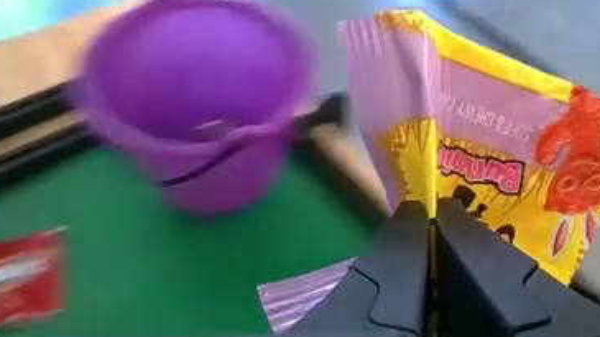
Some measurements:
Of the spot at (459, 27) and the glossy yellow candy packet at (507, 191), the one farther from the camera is the spot at (459, 27).
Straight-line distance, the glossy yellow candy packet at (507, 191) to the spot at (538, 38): 2.143m.
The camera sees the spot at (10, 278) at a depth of 0.439m.
